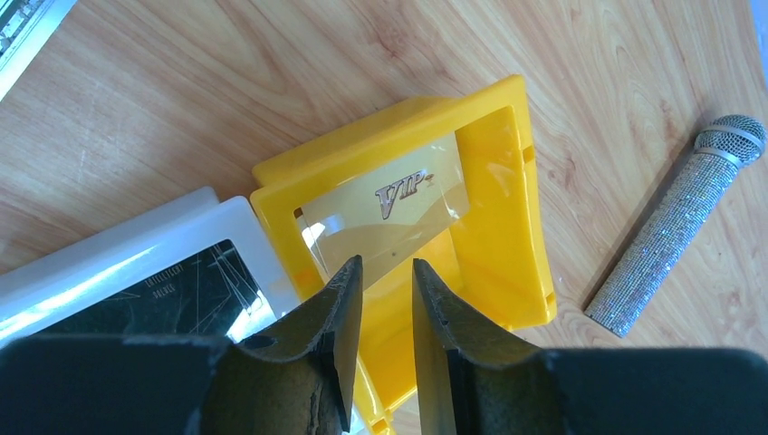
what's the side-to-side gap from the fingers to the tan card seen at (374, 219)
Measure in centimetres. 0.7 left
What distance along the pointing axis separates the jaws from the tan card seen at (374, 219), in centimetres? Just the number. 4.0
